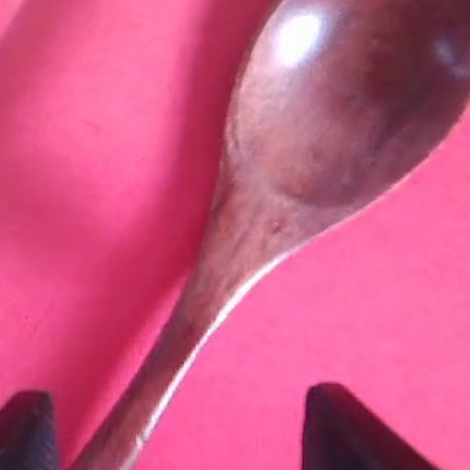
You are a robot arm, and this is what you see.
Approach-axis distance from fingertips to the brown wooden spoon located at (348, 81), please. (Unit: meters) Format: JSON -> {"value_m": 0.039}
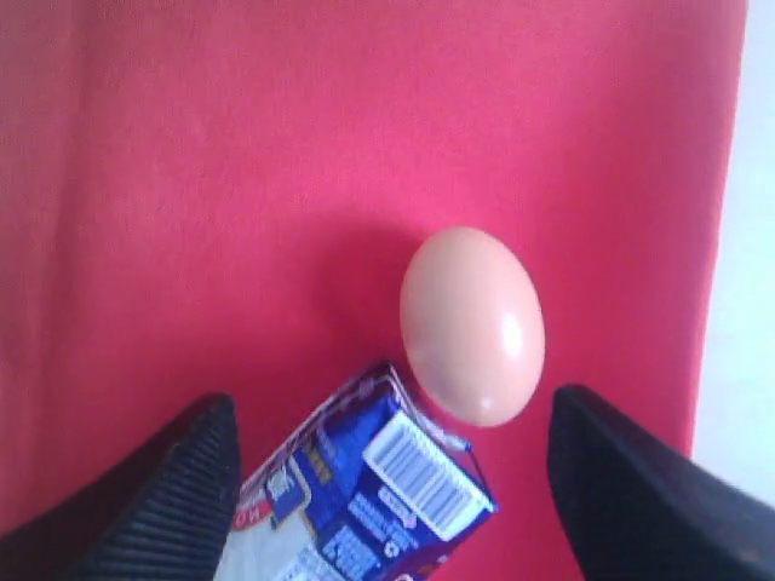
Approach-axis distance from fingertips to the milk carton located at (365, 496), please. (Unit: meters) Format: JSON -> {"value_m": 0.022}
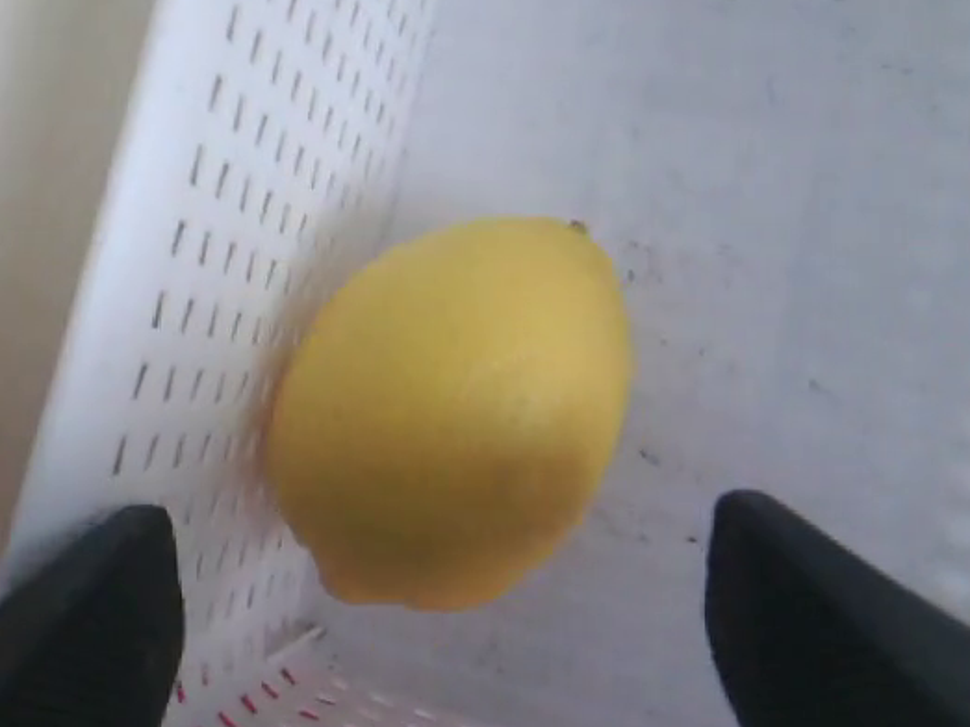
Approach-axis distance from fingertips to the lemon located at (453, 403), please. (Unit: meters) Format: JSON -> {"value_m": 0.019}
